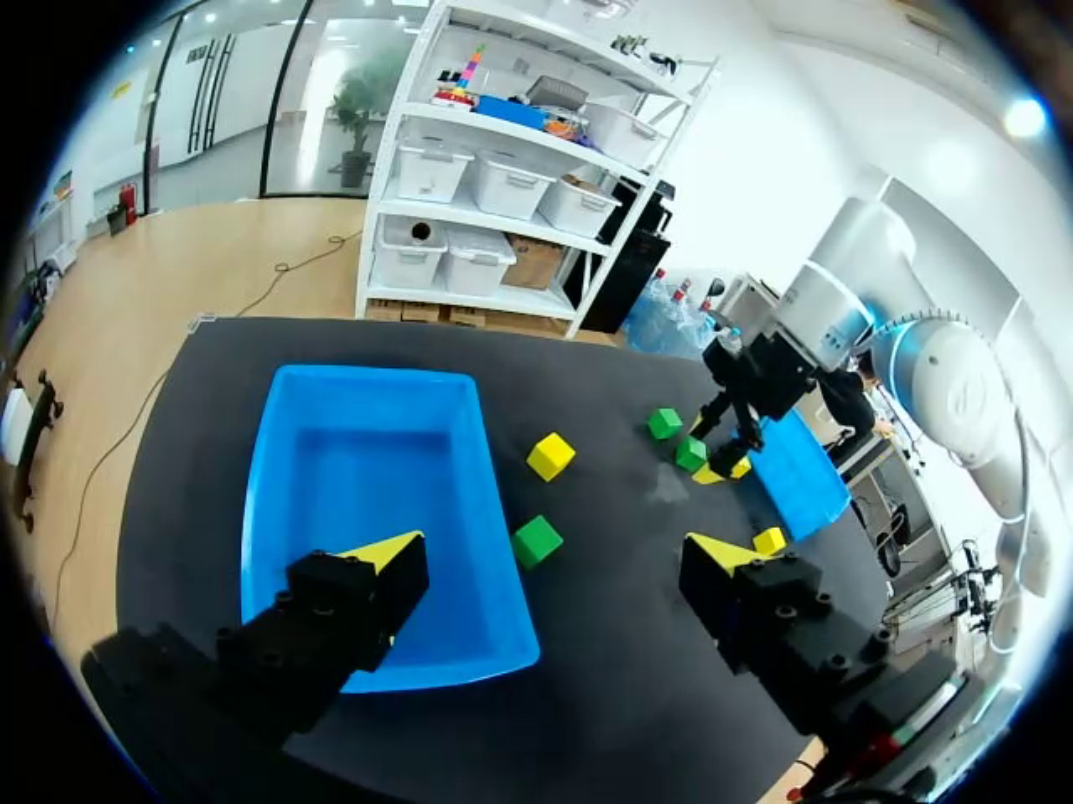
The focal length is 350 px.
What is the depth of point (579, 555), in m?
0.300
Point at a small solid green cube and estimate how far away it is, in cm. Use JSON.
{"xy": [691, 456], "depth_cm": 42.4}
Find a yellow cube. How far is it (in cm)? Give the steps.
Position in the image: (554, 453)
Edges: (535, 471), (566, 440)
Apparent size = sqrt((566 - 535)**2 + (471 - 440)**2) = 44 px
True size ~ 4.2 cm
Depth = focal length * true size / apparent size = 350 * 4.2 / 44 = 33.4 cm
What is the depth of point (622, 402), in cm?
47.9
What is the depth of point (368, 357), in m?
0.352
